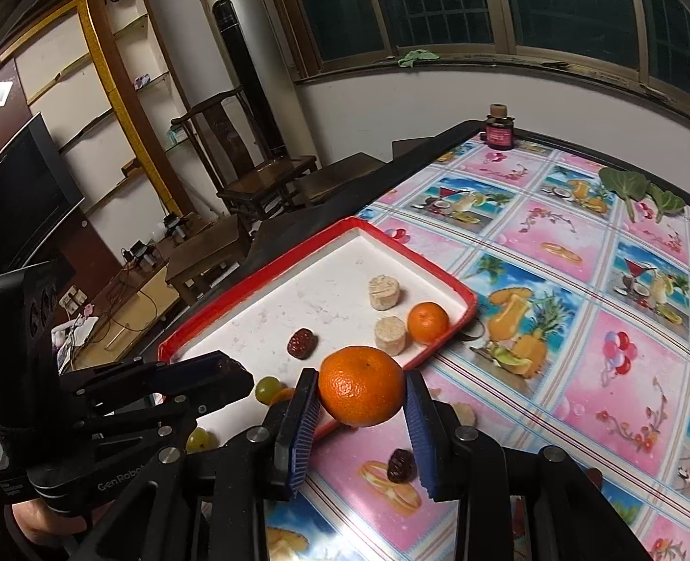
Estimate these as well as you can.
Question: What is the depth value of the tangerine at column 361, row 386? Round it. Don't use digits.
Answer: four inches

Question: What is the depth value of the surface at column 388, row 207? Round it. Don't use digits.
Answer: seventeen inches

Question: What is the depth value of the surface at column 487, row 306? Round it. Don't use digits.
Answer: ten inches

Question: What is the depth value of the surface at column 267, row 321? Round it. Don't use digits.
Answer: thirteen inches

